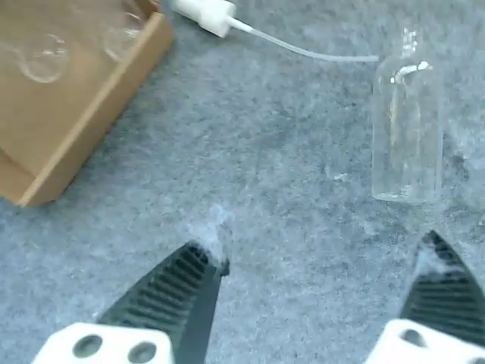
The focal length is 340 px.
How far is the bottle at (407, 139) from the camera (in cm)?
23.7
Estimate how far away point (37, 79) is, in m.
0.254
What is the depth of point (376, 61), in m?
0.242
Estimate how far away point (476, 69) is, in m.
0.238
